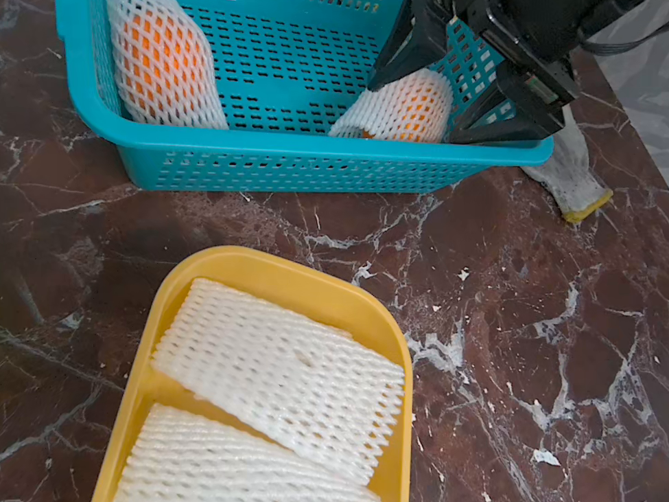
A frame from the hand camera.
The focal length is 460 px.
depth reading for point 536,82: 32.9 cm
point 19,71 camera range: 32.4 cm
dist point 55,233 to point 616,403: 50.6 cm
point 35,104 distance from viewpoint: 31.9 cm
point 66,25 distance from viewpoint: 23.7 cm
